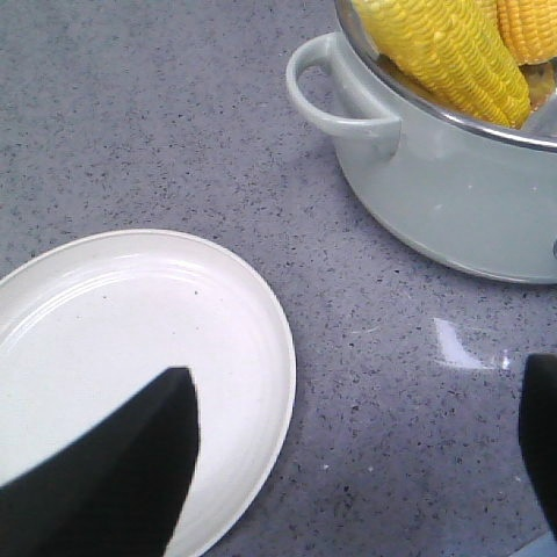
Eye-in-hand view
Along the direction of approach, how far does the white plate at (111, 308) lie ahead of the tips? 206 millimeters.
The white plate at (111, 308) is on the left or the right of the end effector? Left.
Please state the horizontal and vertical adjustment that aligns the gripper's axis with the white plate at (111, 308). 142 millimeters left, then 82 millimeters down.
